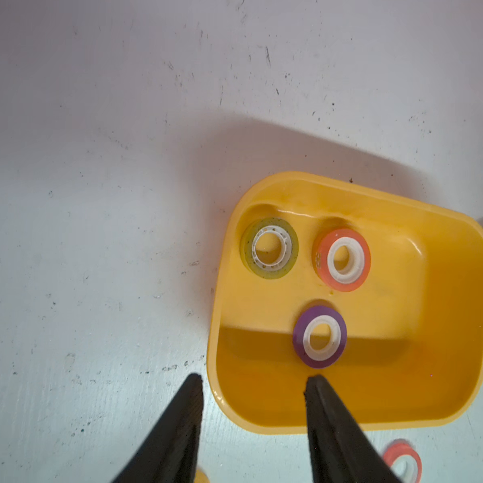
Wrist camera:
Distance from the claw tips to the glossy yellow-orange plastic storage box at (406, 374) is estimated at 23.3 cm.
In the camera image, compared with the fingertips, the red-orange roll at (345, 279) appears higher.
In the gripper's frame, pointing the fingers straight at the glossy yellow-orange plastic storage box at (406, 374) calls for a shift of 14.9 cm right and 13.9 cm down.
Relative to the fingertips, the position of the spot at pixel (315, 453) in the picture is lower.
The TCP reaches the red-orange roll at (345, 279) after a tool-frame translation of 8.7 cm right, 5.8 cm down and 14.7 cm forward.
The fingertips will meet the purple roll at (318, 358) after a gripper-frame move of 6.1 cm right, 11.8 cm down and 11.5 cm forward.
